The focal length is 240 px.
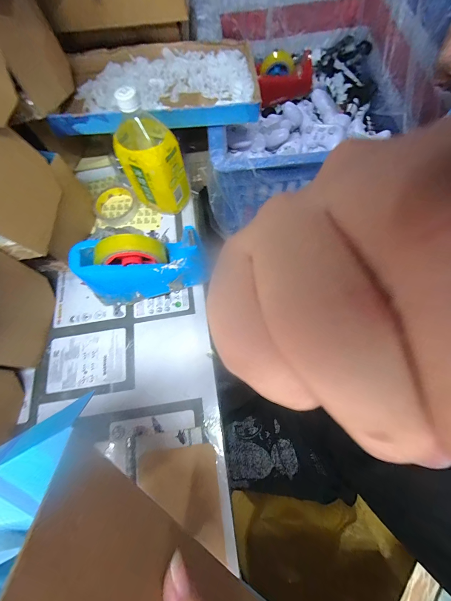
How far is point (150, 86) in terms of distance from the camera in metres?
0.46

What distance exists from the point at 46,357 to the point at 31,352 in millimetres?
23

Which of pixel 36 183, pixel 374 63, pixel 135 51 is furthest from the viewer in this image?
pixel 374 63

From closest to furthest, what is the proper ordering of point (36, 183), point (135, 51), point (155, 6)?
point (36, 183)
point (155, 6)
point (135, 51)

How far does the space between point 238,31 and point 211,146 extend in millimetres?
748

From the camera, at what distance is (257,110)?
1.368 ft

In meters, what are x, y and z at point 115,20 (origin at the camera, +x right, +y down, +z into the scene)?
(-0.200, -0.511, 0.439)

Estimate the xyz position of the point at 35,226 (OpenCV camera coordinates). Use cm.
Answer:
(-27.8, -10.8, 35.3)

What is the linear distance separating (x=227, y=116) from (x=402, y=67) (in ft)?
2.26

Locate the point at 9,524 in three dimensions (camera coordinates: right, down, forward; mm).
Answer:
(-156, 162, 174)

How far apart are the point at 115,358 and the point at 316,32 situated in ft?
4.11

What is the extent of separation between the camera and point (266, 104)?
0.85 metres

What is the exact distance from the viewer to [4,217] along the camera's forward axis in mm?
318

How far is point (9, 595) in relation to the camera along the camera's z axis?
0.07 metres

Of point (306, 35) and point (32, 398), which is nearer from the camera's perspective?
point (32, 398)

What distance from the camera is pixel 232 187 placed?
446mm

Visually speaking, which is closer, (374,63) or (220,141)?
(220,141)

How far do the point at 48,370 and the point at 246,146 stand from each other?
599 mm

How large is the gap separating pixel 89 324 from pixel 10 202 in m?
0.21

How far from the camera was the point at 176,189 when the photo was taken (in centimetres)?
44.9

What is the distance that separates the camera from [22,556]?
85 millimetres

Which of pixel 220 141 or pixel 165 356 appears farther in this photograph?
pixel 220 141

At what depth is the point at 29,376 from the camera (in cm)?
40.0
